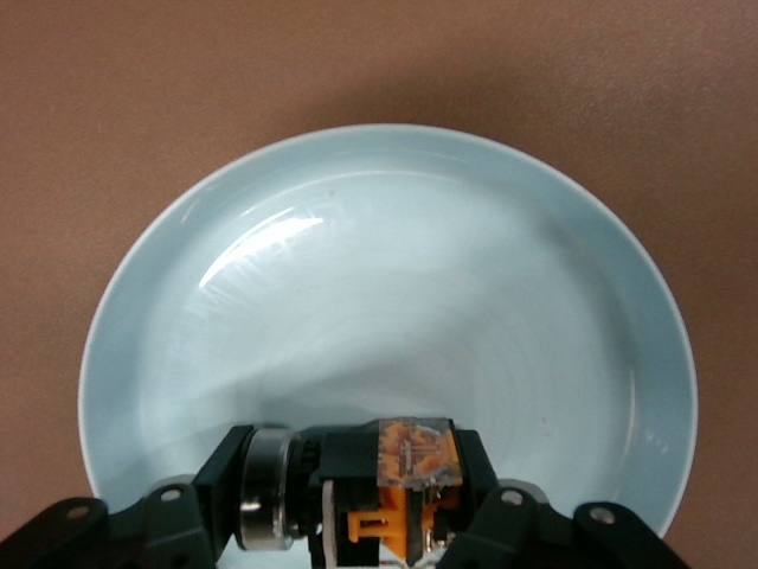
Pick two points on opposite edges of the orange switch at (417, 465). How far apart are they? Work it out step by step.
Physical span ≈ 4.0 cm
Edges: (389, 548), (434, 419)
Span in pixels = √((434 − 389)² + (548 − 419)²) = 137 px
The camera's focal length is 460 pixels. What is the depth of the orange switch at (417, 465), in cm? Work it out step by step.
Distance from the camera = focal length × physical span ÷ span in pixels = 460 × 4.0 ÷ 137 = 13.4 cm
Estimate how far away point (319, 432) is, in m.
0.152
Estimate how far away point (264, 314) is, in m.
0.143
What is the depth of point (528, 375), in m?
0.146
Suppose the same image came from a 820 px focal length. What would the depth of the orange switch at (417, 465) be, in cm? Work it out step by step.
Distance from the camera = focal length × physical span ÷ span in pixels = 820 × 4.0 ÷ 137 = 23.9 cm
